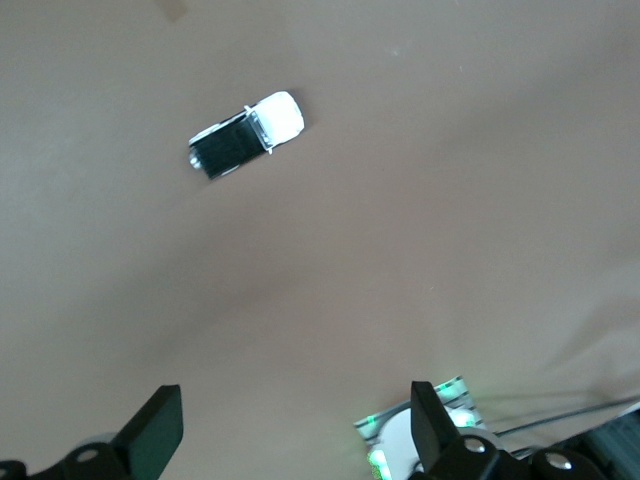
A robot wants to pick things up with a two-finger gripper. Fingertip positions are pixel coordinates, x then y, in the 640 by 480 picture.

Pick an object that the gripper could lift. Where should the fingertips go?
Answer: [[230, 106], [262, 161]]

